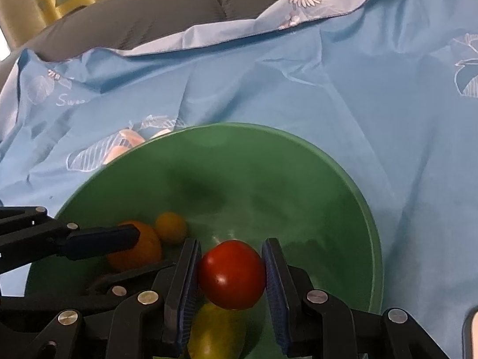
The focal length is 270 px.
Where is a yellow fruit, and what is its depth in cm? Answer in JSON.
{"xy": [170, 227], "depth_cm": 20.9}
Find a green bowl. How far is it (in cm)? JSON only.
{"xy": [251, 183], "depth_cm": 19.6}
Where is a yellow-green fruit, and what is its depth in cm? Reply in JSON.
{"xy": [216, 340], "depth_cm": 12.6}
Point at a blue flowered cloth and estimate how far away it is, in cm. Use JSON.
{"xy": [432, 95], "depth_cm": 27.9}
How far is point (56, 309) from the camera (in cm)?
7.9
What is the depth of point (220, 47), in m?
0.48
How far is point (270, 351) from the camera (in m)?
0.14
